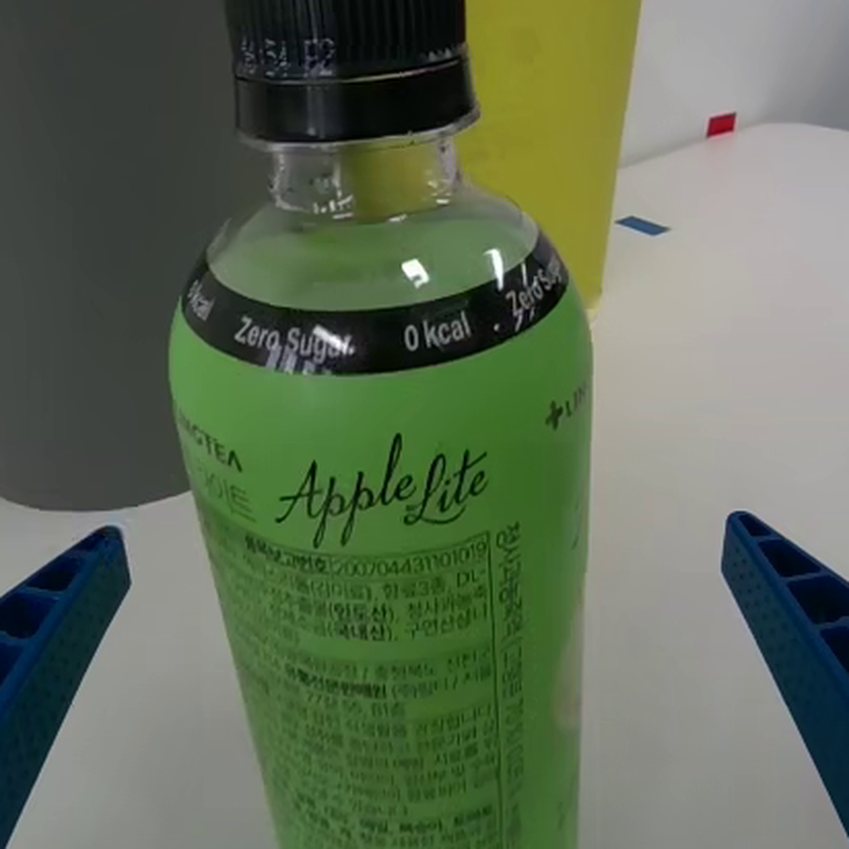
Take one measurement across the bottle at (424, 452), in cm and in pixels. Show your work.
Actual size ≈ 5.7 cm
Opposite edges: (182, 452), (588, 452)
Size in the image = 588 − 182 = 406 px
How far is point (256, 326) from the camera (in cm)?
9.8
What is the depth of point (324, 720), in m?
0.119
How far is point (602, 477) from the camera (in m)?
0.330
